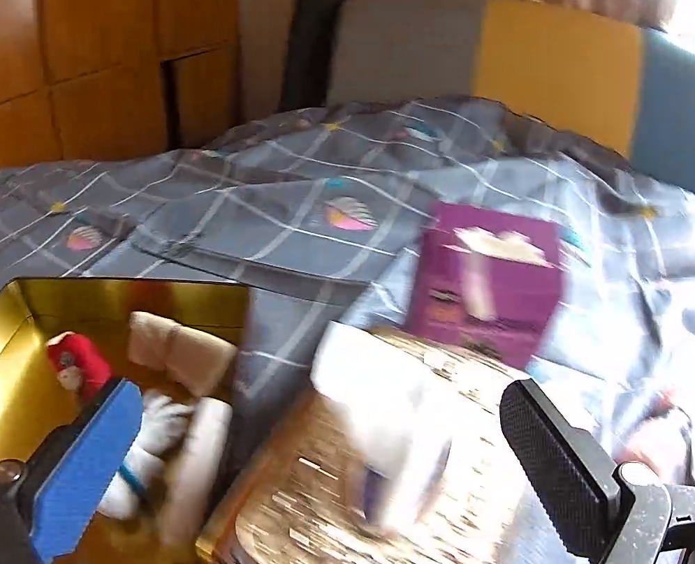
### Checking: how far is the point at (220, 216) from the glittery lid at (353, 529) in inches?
18.3 inches.

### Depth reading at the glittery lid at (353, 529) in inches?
5.8 inches.

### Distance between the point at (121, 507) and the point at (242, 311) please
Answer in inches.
8.0 inches.

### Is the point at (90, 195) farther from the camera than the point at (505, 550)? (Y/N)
Y.

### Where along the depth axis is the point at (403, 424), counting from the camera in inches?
6.1 inches.

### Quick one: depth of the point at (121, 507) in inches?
8.3 inches.

